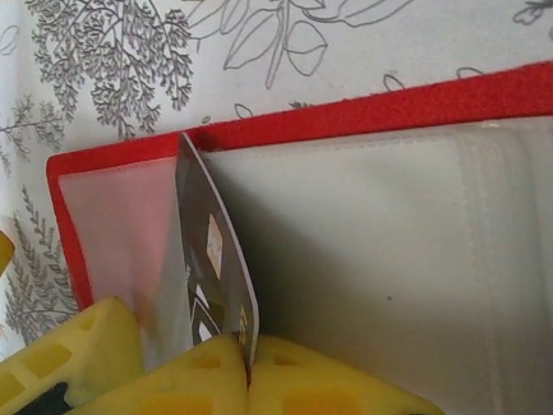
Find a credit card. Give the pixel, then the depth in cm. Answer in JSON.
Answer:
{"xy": [212, 262], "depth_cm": 10.8}

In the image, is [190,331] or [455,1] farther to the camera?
[190,331]

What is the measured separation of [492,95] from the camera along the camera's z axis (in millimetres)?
72

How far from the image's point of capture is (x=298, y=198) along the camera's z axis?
0.096 meters

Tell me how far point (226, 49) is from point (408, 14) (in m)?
0.041

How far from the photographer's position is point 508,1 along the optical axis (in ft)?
0.222

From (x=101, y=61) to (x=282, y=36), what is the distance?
0.066m

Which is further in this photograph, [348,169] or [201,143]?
[201,143]

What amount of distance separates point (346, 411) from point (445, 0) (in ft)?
0.200

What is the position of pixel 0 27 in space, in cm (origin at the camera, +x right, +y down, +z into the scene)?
(-10.2, -6.7, 17.3)

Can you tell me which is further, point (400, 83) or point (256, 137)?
point (256, 137)

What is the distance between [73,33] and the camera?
0.141 metres

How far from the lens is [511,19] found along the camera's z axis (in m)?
0.068

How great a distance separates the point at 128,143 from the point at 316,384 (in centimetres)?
8.6

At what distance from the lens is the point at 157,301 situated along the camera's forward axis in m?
0.140

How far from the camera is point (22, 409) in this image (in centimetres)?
10.7

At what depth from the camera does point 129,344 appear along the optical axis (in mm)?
138

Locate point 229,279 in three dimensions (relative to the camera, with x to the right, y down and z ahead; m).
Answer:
(-0.010, 0.014, 0.101)
